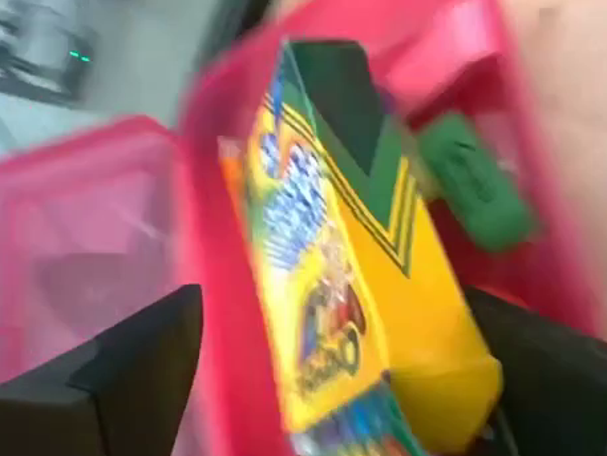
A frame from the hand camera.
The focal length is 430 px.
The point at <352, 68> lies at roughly 121 mm from the camera.
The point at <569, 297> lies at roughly 136 mm from the camera.
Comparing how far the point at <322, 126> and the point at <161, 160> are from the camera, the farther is the point at <161, 160>.
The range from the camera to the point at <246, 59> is 176 mm.
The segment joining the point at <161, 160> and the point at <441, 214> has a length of 138 mm.
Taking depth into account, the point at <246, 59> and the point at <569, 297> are 145 mm apart.
